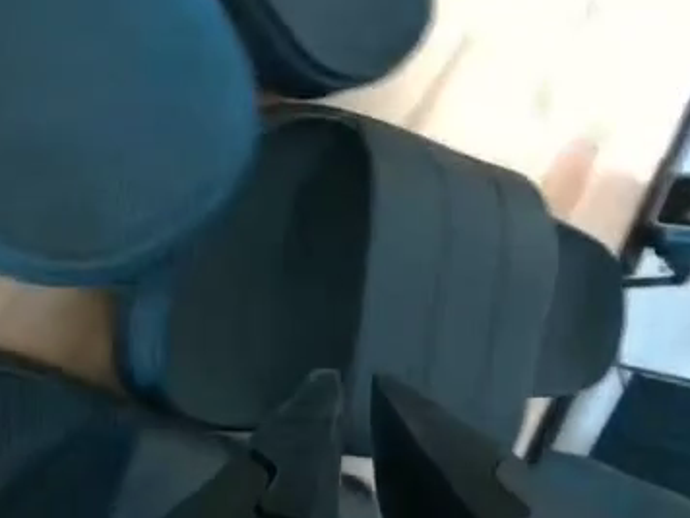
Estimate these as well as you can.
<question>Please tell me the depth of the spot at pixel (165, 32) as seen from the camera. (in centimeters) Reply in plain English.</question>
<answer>The spot at pixel (165, 32) has a depth from the camera of 13.9 centimeters.</answer>
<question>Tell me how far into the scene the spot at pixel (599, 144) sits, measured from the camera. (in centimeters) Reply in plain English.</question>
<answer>From the lens, the spot at pixel (599, 144) is about 38.7 centimeters away.</answer>
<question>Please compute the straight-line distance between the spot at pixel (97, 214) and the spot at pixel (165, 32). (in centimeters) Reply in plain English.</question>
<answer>The spot at pixel (165, 32) lies at a distance from the spot at pixel (97, 214) of about 4.3 centimeters.</answer>
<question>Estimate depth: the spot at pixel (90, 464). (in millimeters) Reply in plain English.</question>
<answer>The range from the camera to the spot at pixel (90, 464) is 139 millimeters.</answer>
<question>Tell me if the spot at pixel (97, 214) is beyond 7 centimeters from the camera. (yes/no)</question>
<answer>yes</answer>
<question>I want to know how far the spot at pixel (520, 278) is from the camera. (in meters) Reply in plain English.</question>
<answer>Along the camera's viewing axis, the spot at pixel (520, 278) is 0.219 meters out.</answer>
